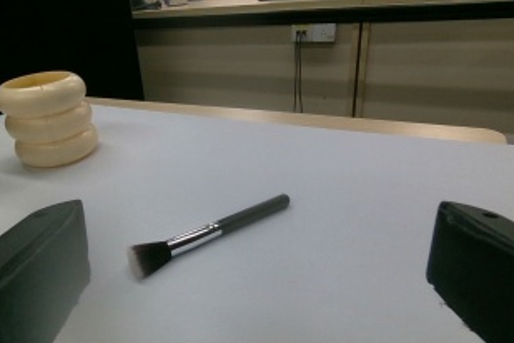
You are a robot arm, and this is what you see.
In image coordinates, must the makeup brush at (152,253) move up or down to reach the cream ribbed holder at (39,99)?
Up.
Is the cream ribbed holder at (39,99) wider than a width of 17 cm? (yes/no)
No.
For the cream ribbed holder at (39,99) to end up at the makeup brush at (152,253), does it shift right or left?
Right.
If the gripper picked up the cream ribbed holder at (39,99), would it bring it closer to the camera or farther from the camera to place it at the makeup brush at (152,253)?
Closer.
